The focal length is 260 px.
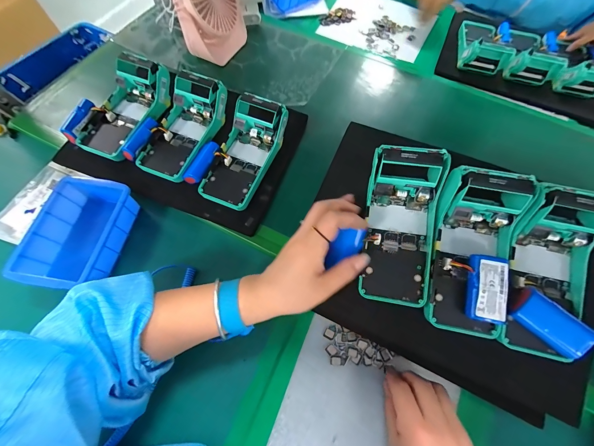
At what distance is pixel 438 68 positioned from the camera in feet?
1.81

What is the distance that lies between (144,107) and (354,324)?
473mm

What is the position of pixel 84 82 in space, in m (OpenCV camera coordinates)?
(-0.389, -0.257, 0.469)

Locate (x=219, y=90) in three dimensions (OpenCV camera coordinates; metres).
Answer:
(-0.119, -0.204, 0.394)

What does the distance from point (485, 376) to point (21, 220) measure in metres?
0.64

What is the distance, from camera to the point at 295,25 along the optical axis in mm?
591

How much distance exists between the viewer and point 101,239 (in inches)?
12.47

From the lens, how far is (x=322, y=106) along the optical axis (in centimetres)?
50.3

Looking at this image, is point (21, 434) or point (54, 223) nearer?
point (21, 434)

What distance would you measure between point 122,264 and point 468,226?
1.454ft

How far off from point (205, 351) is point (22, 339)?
0.17 m

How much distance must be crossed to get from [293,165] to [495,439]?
44.7 centimetres

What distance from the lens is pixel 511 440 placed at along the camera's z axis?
30.3 centimetres

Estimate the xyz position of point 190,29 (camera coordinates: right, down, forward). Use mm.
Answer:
(-183, -334, 441)

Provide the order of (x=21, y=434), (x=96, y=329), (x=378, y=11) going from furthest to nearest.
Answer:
(x=378, y=11) > (x=96, y=329) > (x=21, y=434)

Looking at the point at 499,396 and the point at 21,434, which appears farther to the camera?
the point at 499,396

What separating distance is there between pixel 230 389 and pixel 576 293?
399mm

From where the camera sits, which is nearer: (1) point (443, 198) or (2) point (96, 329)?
(2) point (96, 329)

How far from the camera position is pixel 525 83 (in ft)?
1.73

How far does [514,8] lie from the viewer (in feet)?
1.96

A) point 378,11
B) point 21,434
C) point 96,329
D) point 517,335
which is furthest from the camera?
point 378,11

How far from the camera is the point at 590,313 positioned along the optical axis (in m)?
0.28

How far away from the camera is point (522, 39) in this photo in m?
0.56
